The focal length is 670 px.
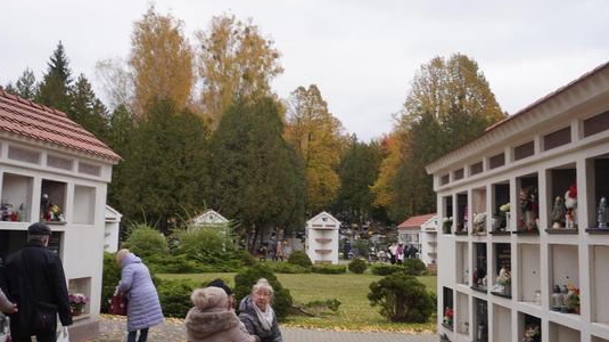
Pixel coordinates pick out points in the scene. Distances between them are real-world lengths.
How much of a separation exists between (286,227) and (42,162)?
136 ft

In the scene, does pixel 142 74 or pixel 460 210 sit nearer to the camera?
pixel 460 210

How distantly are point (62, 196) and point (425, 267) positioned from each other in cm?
2573

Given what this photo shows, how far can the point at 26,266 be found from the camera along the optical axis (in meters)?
7.04

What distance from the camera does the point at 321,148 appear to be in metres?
55.8

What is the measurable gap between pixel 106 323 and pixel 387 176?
42.9 metres

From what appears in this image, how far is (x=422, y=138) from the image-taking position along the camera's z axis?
4770 centimetres

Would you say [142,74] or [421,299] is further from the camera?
[142,74]

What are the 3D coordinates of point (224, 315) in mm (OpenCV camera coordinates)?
(-607, 1096, 5103)

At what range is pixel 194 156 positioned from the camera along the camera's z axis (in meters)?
43.5

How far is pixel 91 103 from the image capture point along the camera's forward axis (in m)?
46.8

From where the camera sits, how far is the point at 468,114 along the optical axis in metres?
49.3

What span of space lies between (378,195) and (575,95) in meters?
50.4

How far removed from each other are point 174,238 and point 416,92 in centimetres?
2468

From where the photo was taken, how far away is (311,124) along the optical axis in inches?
2222

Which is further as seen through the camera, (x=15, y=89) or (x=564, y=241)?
(x=15, y=89)

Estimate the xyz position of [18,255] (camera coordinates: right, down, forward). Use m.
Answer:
(-3.03, 0.90, 7.11)

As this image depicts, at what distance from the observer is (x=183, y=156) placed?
142 feet

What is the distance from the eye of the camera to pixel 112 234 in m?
33.6

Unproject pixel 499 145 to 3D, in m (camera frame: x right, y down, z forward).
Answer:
(2.69, -0.35, 9.20)

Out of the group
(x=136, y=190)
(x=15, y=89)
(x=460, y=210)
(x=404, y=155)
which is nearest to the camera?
(x=460, y=210)

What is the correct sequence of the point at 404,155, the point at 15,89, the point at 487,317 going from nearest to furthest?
the point at 487,317
the point at 404,155
the point at 15,89

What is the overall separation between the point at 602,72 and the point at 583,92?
510 millimetres
